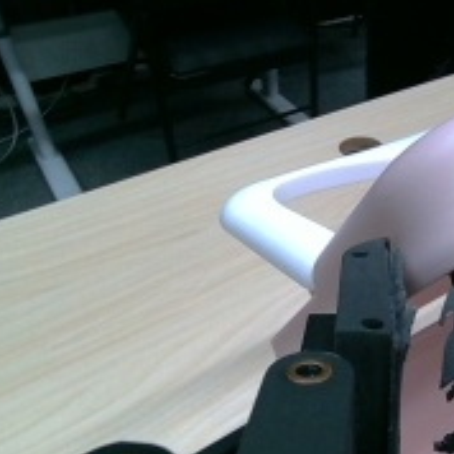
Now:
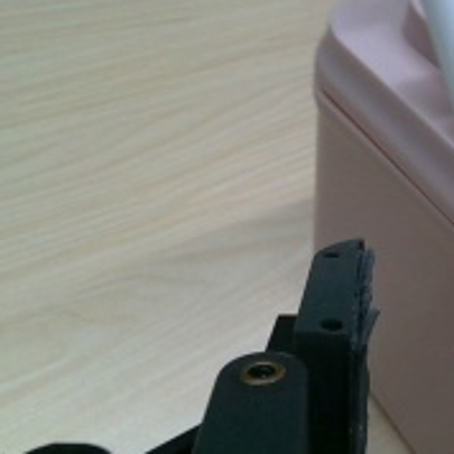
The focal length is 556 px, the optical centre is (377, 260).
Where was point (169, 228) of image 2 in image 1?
out of view
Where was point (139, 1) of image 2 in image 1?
[153, 217]
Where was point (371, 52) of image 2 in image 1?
hidden
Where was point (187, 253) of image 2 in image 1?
out of view
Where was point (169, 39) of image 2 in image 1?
[181, 257]
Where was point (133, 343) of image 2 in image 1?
out of view
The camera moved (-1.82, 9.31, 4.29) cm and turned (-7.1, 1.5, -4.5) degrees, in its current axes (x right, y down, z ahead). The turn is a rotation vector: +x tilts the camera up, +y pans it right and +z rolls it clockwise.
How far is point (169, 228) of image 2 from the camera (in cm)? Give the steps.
Same point in image 1: out of view, so can't triangulate
Depth ≈ 29.3 cm
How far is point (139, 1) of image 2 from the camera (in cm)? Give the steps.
Same point in image 1: (153, 217)
Lens distortion: small
Without the rotation = (153, 217) rotated by (7.1, -1.5, 4.5) degrees = (138, 127)
Shift in y = 127 − 1 = 126 px
Pixels from centre = 127 − 260 = -133 px
Depth = (focal length × move down − pixels from centre × move ahead) / shift = (556 × 9.31 − (-133) × 4.29) / 126 = (5176.36 − (-570.57)) / 126 = 5746.93 / 126 = 45.6 cm
